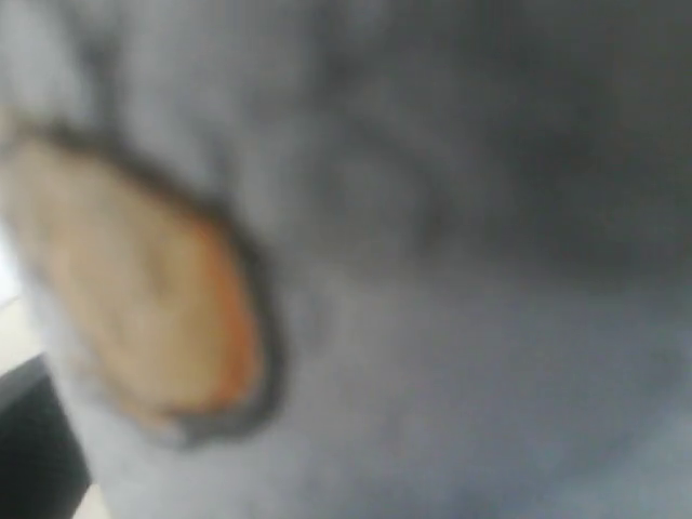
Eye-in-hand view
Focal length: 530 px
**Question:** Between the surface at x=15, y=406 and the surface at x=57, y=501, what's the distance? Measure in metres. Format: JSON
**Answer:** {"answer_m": 0.023}

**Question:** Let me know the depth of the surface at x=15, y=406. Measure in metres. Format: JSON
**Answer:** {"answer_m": 0.082}

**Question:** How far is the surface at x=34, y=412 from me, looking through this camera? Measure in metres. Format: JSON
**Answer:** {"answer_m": 0.088}

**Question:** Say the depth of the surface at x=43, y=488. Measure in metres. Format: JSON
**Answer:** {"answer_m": 0.090}

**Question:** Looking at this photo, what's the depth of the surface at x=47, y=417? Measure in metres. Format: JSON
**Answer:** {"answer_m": 0.092}

